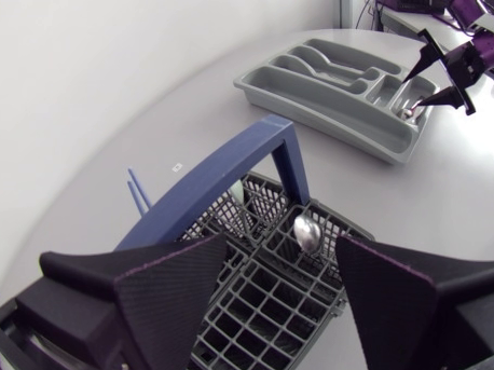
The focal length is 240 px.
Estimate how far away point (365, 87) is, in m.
0.437
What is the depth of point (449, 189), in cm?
32.0
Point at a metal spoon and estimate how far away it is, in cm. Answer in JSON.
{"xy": [305, 229], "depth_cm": 15.9}
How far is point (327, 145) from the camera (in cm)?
40.3
